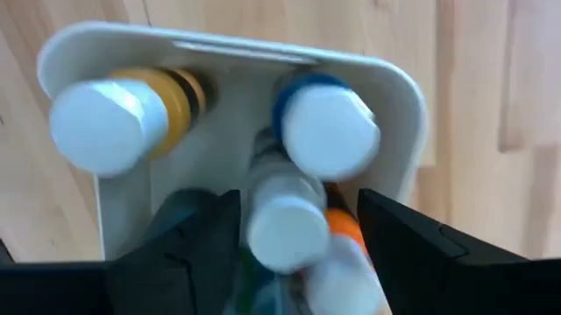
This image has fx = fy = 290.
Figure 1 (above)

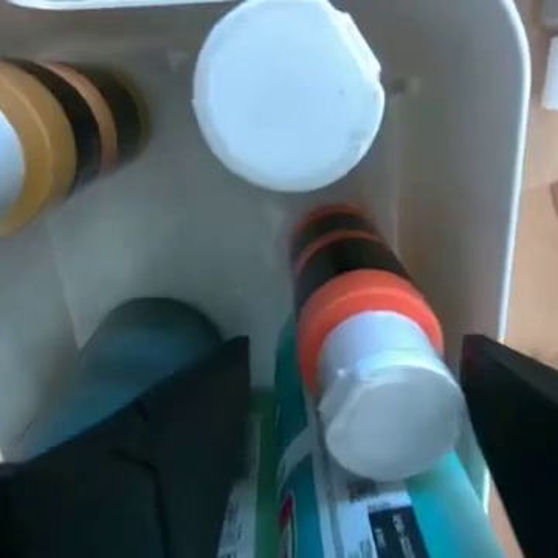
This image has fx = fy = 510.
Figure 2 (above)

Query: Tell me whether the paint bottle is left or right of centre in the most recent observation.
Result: Right
